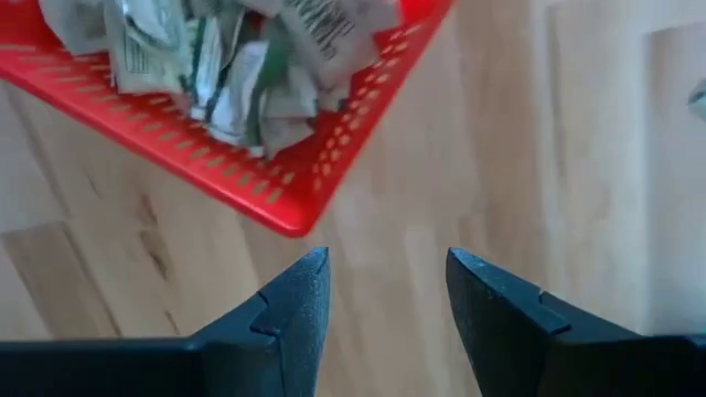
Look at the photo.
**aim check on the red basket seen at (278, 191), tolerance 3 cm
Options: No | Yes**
No

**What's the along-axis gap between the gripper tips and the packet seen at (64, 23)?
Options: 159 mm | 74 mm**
74 mm

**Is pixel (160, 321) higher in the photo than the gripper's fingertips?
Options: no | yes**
no

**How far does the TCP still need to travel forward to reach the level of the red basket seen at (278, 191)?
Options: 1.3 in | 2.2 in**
2.2 in

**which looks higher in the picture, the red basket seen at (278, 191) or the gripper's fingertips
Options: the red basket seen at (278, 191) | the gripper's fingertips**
the red basket seen at (278, 191)

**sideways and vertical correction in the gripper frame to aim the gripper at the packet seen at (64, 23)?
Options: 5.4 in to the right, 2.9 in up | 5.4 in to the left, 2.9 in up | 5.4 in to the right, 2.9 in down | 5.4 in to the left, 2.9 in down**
5.4 in to the left, 2.9 in up

